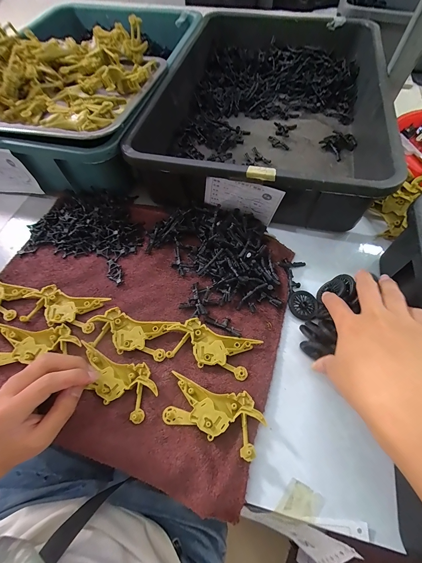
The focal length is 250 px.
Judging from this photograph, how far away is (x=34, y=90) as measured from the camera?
421 mm

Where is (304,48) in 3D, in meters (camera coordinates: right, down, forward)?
(0.204, -0.507, 0.549)

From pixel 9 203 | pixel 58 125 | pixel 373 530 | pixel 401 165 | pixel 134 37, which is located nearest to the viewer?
pixel 373 530

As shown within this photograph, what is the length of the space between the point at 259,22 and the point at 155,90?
362mm

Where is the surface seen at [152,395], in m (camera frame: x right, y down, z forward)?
(-0.064, 0.125, 0.275)

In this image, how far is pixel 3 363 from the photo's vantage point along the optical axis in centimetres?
29.4

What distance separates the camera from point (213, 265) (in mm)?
339

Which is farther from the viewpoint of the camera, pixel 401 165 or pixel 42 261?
pixel 42 261

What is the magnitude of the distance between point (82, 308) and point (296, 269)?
0.288 meters

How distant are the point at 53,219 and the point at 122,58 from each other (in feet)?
0.935

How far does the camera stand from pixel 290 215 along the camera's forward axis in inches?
14.53

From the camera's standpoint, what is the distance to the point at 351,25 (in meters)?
0.519

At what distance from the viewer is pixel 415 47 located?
36.6 cm

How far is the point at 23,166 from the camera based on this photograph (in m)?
0.407

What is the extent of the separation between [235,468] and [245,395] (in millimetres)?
63

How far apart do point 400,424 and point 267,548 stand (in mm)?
1047

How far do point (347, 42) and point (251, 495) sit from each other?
2.626 feet

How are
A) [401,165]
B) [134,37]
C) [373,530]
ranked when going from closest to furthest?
[373,530] < [401,165] < [134,37]

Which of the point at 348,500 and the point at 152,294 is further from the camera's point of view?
the point at 152,294

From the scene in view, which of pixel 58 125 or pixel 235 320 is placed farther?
pixel 58 125

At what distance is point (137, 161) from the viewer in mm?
354

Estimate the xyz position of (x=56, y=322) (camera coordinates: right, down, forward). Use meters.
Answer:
(-0.193, 0.051, 0.313)

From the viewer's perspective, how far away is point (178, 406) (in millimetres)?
271
